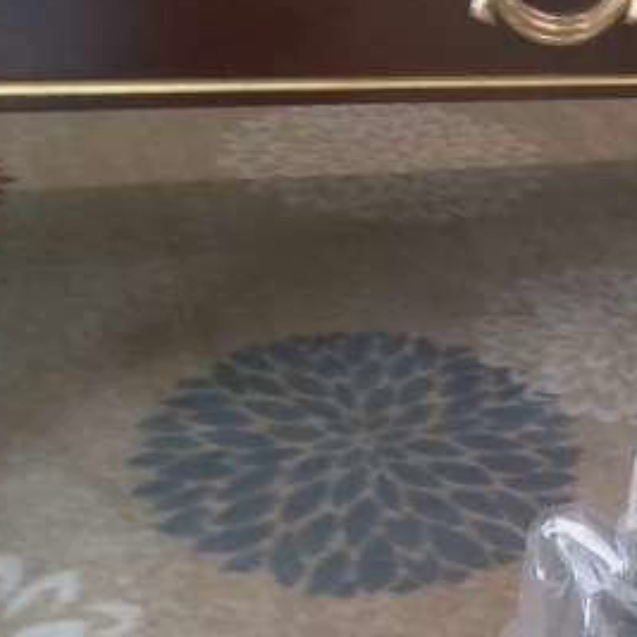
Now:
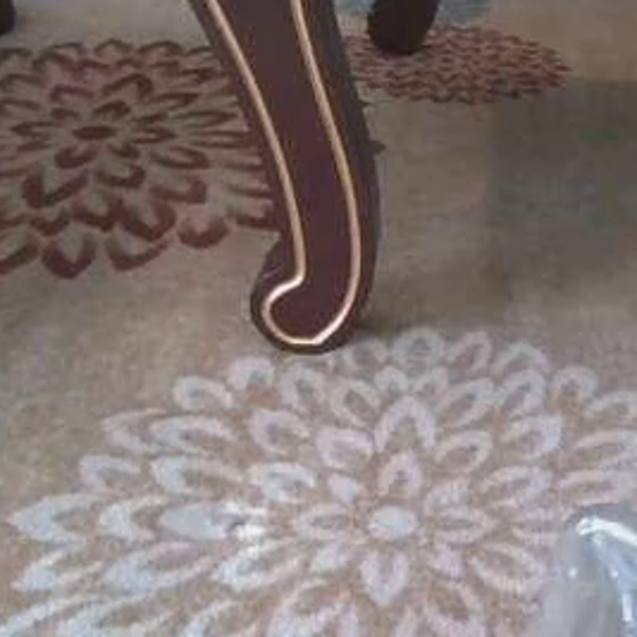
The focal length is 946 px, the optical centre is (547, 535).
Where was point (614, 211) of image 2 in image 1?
[56, 350]
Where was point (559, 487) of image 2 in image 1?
out of view
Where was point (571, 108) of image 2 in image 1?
[13, 229]
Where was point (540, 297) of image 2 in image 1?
out of view
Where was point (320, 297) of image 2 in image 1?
out of view
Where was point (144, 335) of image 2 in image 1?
out of view
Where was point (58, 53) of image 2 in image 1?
out of view
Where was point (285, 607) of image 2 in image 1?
out of view
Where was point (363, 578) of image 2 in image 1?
out of view
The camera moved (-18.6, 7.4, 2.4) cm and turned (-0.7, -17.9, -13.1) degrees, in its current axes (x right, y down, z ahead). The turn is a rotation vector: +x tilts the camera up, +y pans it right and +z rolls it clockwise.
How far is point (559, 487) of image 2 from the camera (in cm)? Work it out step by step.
Same point in image 1: out of view, so can't triangulate
Depth ≈ 63.7 cm
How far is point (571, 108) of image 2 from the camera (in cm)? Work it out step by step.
Same point in image 1: (13, 229)
Lens distortion: too large to triangulate
Depth ≈ 113.4 cm
